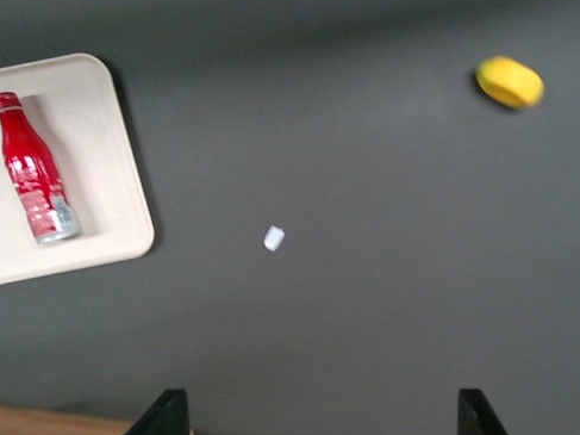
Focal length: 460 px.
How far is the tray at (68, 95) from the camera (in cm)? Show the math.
Physical size ≈ 27.2 cm
Opposite edges: (18, 66), (59, 272)
Apparent size = √((59 - 18)² + (272 - 66)²) = 210 px
Distance from the camera = focal length · physical size / apparent size = 460 · 27.2 / 210 = 59.6 cm
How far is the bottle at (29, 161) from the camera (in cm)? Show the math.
Physical size ≈ 19.1 cm
Opposite edges: (2, 93), (60, 238)
Apparent size = √((60 - 2)² + (238 - 93)²) = 156 px
Distance from the camera = focal length · physical size / apparent size = 460 · 19.1 / 156 = 56.3 cm
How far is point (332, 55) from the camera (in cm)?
59.8
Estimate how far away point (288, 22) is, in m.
0.588
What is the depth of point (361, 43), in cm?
59.8
